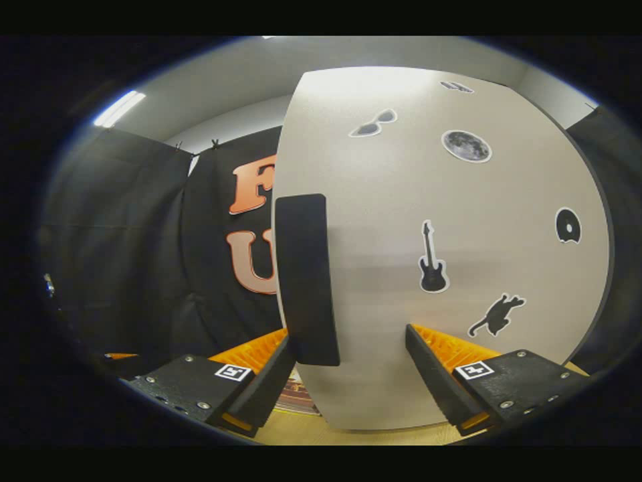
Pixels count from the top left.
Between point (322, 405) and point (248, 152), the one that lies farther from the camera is point (248, 152).
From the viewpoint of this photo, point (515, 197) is 5 inches away.
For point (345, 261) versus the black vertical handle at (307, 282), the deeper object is point (345, 261).
